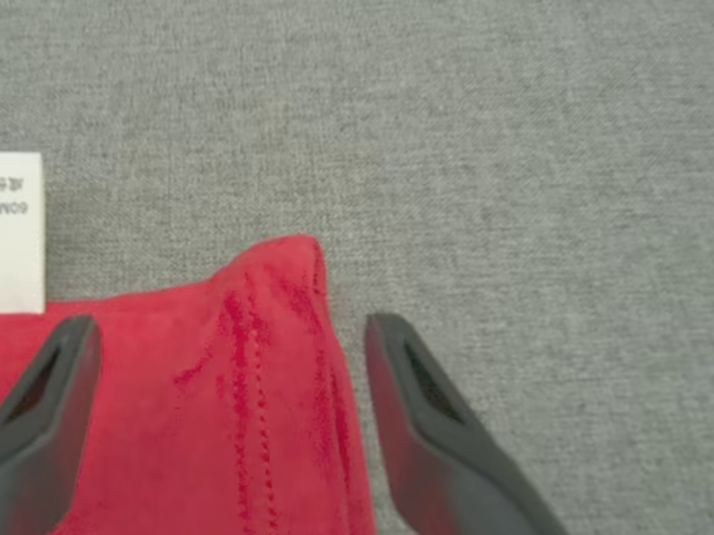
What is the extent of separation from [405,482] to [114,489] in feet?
0.183

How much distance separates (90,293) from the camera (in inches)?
5.24

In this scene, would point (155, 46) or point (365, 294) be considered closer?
point (365, 294)

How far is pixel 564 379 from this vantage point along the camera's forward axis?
0.142 metres

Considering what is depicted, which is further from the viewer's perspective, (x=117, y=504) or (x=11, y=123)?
(x=11, y=123)

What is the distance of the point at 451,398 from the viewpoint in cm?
9.2

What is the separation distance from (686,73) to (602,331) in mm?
83

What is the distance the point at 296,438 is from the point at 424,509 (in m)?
0.039

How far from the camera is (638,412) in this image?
141 millimetres

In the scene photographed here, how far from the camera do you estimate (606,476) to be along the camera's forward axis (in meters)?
0.133

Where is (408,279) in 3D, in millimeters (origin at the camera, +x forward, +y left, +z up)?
(147, -10, -3)

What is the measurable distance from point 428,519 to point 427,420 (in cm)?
1.2

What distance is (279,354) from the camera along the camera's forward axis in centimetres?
12.6

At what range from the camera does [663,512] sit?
0.132m

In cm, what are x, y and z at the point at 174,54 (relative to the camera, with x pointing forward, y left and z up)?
(17.2, 4.7, 5.6)

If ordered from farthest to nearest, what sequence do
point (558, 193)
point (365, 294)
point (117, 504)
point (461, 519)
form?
point (558, 193), point (365, 294), point (117, 504), point (461, 519)

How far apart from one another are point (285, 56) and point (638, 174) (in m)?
0.089

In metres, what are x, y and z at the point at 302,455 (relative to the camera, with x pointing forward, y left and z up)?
(0.119, 0.009, -0.033)

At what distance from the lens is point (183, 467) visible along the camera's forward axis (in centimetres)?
11.6

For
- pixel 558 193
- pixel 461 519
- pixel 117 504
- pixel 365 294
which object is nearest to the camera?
pixel 461 519

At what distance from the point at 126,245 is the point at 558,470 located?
0.095 meters

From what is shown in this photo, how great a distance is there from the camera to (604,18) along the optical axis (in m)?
0.200

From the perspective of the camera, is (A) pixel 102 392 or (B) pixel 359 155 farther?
(B) pixel 359 155
